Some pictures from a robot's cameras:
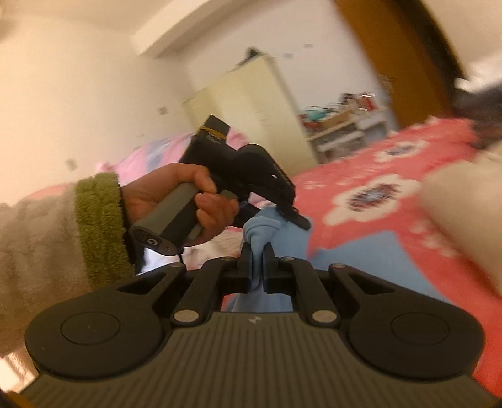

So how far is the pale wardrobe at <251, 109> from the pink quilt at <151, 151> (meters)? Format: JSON {"answer_m": 1.42}
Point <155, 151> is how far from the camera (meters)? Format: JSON {"answer_m": 1.10}
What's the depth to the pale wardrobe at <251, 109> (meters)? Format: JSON {"answer_m": 2.28}
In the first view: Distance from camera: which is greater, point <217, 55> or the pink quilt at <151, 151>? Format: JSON {"answer": "point <217, 55>"}
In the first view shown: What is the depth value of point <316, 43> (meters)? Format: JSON {"answer_m": 2.23}
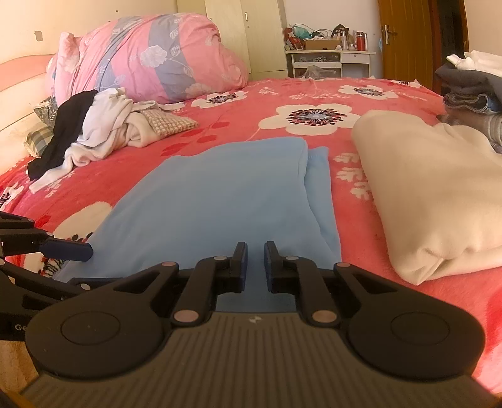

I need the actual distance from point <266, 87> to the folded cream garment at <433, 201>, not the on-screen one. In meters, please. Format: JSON {"answer_m": 0.95}
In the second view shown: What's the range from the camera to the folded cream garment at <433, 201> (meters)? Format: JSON {"answer_m": 0.12}
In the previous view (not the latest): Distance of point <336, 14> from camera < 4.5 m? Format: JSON {"answer": true}
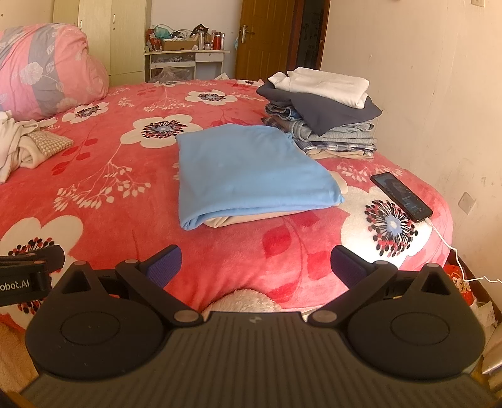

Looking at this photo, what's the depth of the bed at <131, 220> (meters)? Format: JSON {"answer_m": 0.32}
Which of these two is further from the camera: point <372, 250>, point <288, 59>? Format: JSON {"answer": "point <288, 59>"}
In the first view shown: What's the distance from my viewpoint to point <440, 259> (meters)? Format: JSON {"answer_m": 0.20}
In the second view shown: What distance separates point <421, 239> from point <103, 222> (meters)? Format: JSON {"answer_m": 0.29}
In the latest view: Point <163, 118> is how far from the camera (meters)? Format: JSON {"answer_m": 0.71}
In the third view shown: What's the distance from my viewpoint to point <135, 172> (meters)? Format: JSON {"answer_m": 0.43}
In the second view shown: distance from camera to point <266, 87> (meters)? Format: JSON {"answer_m": 0.94}
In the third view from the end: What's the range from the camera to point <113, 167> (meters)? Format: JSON {"answer_m": 1.09}
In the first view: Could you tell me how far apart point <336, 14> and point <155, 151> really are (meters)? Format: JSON {"answer_m": 2.55}
